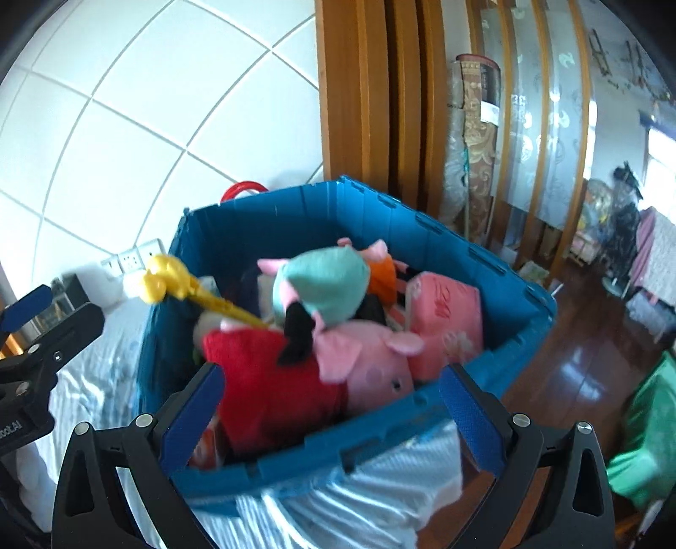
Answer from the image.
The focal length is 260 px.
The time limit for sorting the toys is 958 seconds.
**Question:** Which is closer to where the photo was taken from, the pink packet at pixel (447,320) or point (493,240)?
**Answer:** the pink packet at pixel (447,320)

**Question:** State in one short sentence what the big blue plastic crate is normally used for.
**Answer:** It is used for storing and carrying things.

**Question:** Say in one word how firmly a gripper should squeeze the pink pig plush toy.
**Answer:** Gently

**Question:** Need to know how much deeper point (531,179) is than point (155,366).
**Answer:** 0.744 m

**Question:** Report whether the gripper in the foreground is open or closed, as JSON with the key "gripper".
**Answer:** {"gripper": "open"}

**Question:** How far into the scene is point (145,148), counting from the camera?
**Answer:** 0.544 m

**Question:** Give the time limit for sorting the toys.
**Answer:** 958 seconds

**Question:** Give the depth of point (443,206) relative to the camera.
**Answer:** 1.012 m

